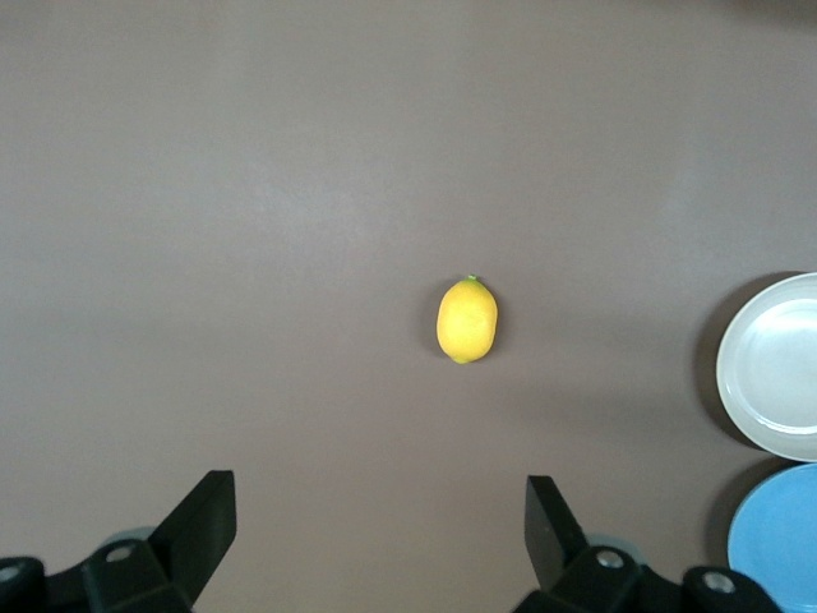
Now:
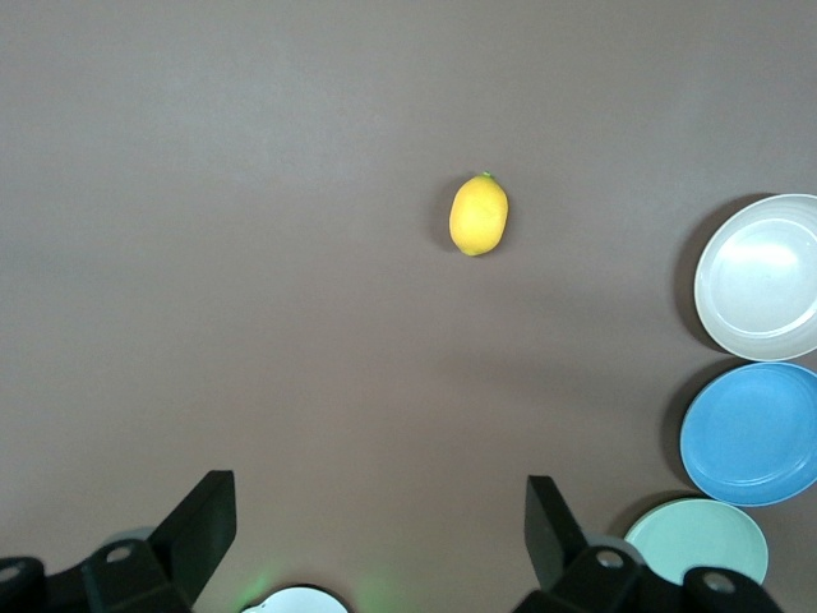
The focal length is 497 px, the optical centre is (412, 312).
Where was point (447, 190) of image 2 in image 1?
[434, 296]
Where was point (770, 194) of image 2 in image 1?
[791, 272]
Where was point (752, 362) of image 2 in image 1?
[800, 463]
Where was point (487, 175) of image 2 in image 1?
[472, 279]
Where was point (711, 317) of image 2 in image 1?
[743, 411]
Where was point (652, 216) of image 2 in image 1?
[660, 305]
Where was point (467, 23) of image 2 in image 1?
[440, 130]
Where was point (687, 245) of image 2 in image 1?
[703, 334]
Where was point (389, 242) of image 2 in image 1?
[379, 351]
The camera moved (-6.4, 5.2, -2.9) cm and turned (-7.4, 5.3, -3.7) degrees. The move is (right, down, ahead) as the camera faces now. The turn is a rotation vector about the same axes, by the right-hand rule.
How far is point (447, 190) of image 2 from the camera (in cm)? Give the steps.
Match in image 1: (434, 296)
Lens distortion: small
Without the rotation = (434, 296) rotated by (7.4, -5.3, 3.7) degrees = (391, 231)
Disparity in x = 391 - 447 = -56 px
Pixels from centre = 391 - 412 = -21 px
Depth = (focal length * move right - pixels from centre * move ahead) / disparity = (497 * (-6.4) - (-21) * (-2.9)) / (-56) = (-3180.8 - 60.9) / (-56) = -3241.7 / (-56) = 57.9 cm
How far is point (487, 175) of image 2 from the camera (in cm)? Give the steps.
Match in image 1: (472, 279)
Lens distortion: small
Without the rotation = (472, 279) rotated by (7.4, -5.3, 3.7) degrees = (430, 217)
Disparity in x = 430 - 487 = -57 px
Pixels from centre = 430 - 412 = 18 px
Depth = (focal length * move right - pixels from centre * move ahead) / disparity = (497 * (-6.4) - 18 * (-2.9)) / (-57) = (-3180.8 - (-52.2)) / (-57) = -3128.6 / (-57) = 54.9 cm
